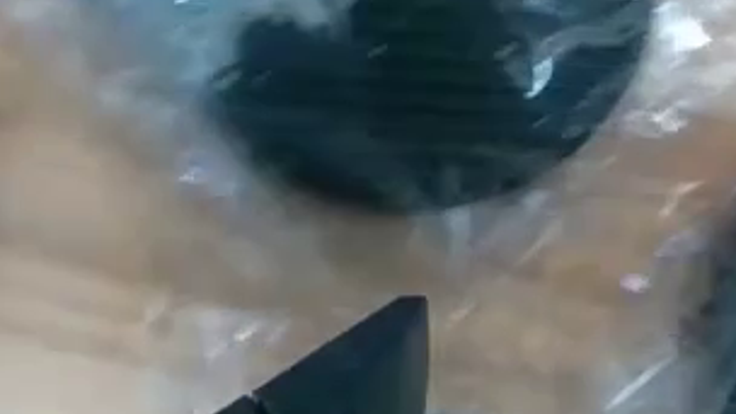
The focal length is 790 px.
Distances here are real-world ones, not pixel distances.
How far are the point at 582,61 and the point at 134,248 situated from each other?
0.075 meters

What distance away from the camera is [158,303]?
0.438 ft

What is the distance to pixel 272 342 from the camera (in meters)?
0.134

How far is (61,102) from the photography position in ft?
0.420

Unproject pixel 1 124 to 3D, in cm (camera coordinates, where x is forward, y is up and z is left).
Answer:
(12.9, 1.2, 5.3)

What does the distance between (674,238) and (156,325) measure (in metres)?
0.086

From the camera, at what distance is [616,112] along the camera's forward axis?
0.391 feet

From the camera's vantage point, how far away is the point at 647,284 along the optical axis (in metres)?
0.130

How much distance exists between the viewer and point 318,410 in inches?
2.89

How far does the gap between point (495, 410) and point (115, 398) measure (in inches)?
2.42

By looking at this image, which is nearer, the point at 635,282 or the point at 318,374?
the point at 318,374

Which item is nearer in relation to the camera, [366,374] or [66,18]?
[366,374]

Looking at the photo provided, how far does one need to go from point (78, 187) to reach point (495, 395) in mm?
74

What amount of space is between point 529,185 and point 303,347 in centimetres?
4.5

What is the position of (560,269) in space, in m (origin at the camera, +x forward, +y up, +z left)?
(0.130, -0.011, -0.033)

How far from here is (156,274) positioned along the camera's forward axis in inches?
5.22

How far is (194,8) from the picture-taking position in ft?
0.392

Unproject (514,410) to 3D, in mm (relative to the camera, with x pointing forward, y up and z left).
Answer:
(135, -35, -26)

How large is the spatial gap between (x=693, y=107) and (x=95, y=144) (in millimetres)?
93

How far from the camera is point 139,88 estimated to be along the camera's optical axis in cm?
12.6

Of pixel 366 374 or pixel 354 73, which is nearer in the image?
pixel 366 374
